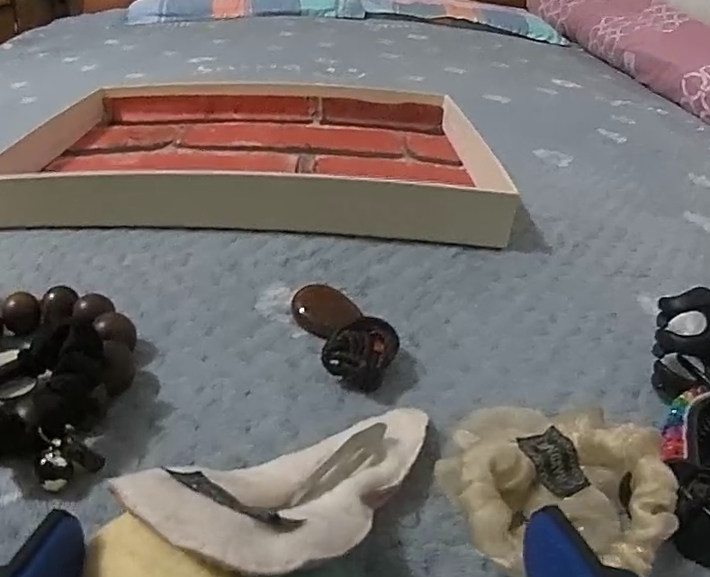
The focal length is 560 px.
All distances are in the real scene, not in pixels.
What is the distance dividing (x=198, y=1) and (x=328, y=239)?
1423mm

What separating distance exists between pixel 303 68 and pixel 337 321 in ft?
1.992

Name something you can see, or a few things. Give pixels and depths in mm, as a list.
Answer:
- cream scrunchie (560,490): 151 mm
- cream tray (246,209): 296 mm

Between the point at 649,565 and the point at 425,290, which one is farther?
the point at 425,290

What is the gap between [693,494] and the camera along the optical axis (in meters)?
0.139

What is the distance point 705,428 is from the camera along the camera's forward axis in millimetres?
167

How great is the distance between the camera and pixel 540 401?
207mm

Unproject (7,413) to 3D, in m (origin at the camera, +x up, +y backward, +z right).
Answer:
(-0.038, -0.148, -0.110)

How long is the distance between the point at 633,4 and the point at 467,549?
1618mm

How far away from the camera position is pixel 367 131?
18.68 inches

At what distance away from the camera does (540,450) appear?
16.0 cm

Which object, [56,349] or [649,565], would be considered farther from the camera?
[56,349]

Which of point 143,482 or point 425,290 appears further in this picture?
point 425,290

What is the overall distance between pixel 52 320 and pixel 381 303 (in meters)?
0.150

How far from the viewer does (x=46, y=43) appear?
44.12 inches

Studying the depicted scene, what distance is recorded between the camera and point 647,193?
423 millimetres

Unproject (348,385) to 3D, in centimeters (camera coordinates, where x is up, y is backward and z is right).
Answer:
(-3.7, -20.9, -0.2)

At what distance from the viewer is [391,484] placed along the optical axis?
15.7 cm
